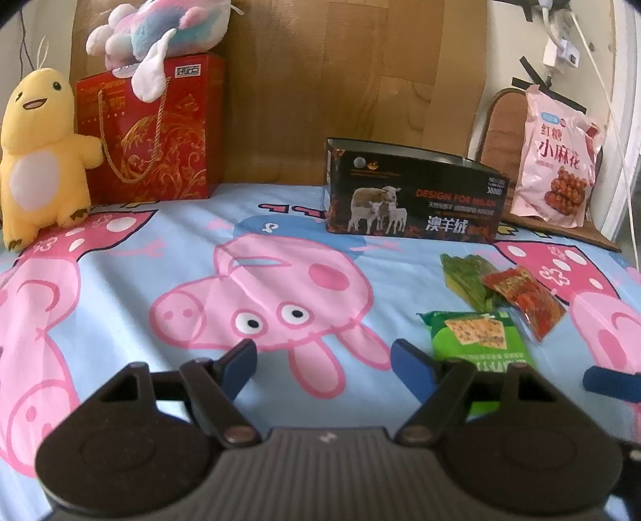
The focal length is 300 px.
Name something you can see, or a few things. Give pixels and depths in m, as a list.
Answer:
- bed sheet [281,224]: 0.306 m
- brown cushion [501,128]: 0.424 m
- big pink bag [557,160]: 0.363 m
- black box [413,196]: 0.283 m

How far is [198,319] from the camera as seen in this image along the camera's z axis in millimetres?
180

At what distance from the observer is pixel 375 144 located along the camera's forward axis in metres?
0.36

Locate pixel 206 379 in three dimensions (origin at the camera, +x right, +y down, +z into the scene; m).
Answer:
(-0.037, 0.032, 0.081)

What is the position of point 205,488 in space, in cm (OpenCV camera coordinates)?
(-2.3, 4.0, 4.1)

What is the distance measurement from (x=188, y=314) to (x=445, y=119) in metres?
0.48

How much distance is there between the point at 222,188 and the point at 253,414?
0.36 m

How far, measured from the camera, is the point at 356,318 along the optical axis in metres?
0.20

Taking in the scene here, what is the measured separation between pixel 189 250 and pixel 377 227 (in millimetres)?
184

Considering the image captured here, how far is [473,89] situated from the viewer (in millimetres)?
384

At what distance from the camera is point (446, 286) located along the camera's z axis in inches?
9.23

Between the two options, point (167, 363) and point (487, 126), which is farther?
point (487, 126)

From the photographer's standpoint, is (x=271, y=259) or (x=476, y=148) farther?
(x=476, y=148)

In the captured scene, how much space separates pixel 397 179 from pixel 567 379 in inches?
9.09

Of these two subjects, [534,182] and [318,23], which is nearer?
[318,23]

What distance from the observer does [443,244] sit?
30.1 cm

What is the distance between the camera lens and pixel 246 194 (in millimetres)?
384

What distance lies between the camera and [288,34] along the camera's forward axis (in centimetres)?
34.0
